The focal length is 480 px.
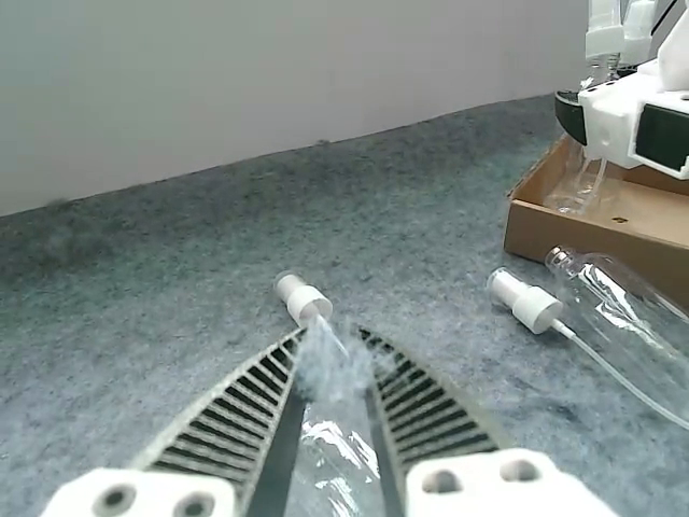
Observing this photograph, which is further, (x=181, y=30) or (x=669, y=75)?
(x=181, y=30)

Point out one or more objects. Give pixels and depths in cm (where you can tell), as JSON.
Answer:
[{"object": "clear uncapped bottle", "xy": [339, 442]}, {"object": "cardboard box", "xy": [549, 231], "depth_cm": 31.0}]

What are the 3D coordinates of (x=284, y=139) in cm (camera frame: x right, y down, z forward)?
(-5.9, -11.7, 48.0)

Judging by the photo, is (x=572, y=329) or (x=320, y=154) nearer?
(x=572, y=329)

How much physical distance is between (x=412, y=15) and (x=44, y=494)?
1.515 ft

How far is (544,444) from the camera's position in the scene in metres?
0.23

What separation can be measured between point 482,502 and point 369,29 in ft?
1.49

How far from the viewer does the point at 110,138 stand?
0.42 metres

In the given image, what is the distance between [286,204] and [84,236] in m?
0.16

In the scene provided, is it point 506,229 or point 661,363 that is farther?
point 506,229

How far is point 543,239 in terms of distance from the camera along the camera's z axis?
0.32 m

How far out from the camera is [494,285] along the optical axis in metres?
0.30

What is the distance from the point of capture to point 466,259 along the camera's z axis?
33.6cm

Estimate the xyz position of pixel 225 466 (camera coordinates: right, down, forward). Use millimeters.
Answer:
(-21, 38, 88)

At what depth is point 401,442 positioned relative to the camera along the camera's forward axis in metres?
0.09

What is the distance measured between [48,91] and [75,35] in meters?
0.05

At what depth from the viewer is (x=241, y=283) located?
327mm

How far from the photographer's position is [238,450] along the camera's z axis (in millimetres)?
92
